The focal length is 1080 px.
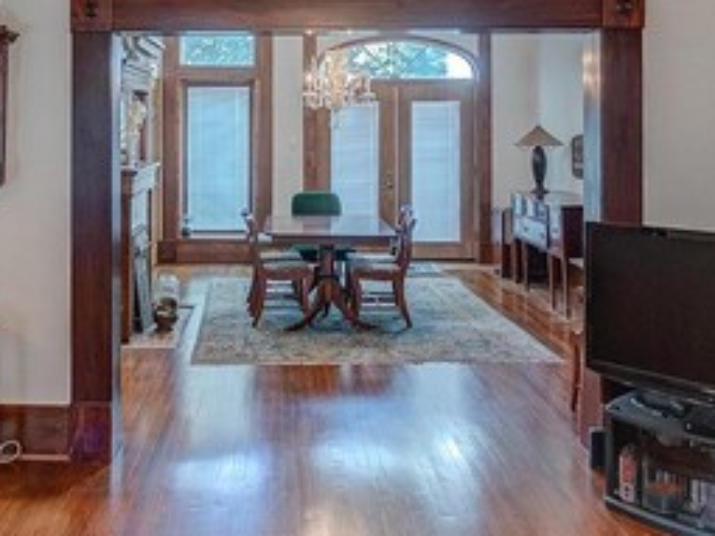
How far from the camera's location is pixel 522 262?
38.7 feet

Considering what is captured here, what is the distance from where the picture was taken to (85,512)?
430 cm

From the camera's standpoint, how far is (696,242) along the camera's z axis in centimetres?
429

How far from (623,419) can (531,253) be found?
302 inches

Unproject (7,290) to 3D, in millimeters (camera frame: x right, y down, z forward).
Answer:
(-1663, 107, 5005)

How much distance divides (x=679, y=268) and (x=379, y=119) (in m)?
9.81

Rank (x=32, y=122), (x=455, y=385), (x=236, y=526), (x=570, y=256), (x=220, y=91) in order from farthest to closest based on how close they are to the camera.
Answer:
(x=220, y=91) > (x=570, y=256) > (x=455, y=385) > (x=32, y=122) > (x=236, y=526)

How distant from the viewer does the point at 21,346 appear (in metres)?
5.04

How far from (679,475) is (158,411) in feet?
9.84

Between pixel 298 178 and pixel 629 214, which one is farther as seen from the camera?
pixel 298 178

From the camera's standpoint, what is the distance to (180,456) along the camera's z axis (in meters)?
5.16

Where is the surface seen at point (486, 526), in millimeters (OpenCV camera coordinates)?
(495, 1003, 4208)

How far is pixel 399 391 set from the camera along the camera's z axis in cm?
670

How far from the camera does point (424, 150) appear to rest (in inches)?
549

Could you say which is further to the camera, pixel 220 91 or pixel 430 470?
pixel 220 91

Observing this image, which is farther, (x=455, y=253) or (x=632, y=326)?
(x=455, y=253)

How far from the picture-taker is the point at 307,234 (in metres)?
8.96

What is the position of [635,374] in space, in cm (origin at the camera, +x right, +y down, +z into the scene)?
(113, 44, 450)

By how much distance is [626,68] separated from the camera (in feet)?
16.4

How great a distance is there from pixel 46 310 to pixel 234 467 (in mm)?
1160

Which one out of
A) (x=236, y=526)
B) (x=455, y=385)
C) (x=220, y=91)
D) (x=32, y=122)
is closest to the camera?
(x=236, y=526)

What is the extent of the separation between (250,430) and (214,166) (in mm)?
8545

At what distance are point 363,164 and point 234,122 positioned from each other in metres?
1.74
